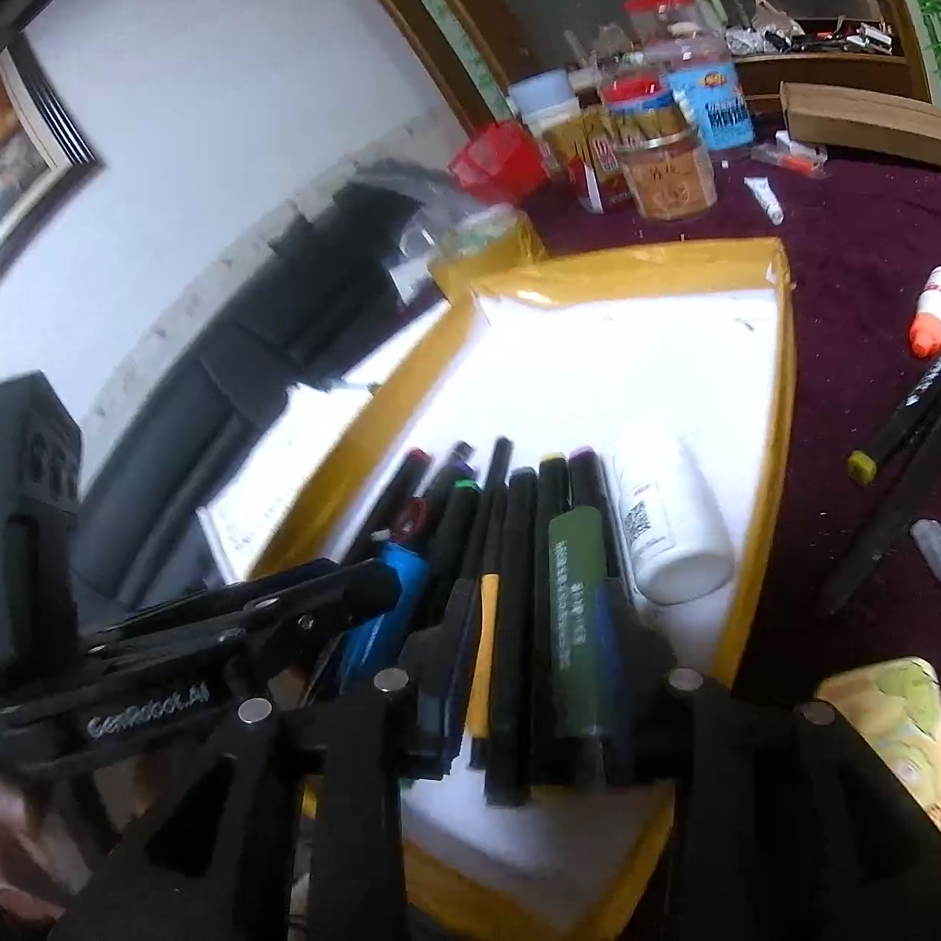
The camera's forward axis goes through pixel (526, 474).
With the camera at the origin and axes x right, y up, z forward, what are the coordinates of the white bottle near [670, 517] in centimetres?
4.3, -1.2, 13.6
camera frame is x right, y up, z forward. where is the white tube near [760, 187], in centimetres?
21.4, 27.2, 32.2
